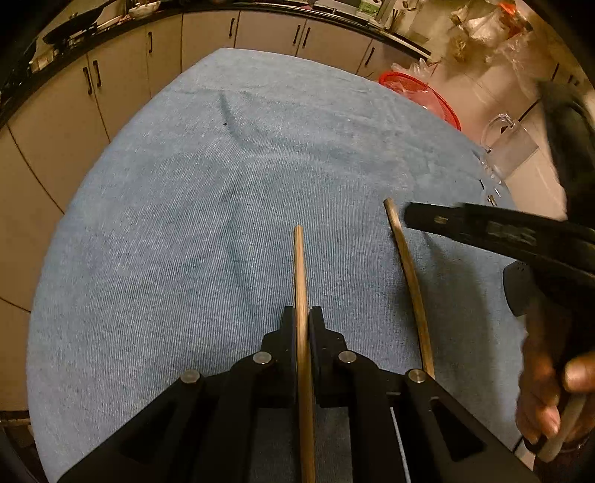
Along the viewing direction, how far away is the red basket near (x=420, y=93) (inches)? Roughly 18.4 inches from the viewpoint.
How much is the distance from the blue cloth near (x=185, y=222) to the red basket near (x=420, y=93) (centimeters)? ~71.1 centimeters
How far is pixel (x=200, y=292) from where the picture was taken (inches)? The depth is 4.7 inches.
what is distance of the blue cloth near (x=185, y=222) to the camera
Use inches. About 5.2 inches from the camera.
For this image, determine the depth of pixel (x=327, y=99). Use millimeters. About 249 millimeters from the camera.
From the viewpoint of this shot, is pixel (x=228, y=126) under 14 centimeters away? No
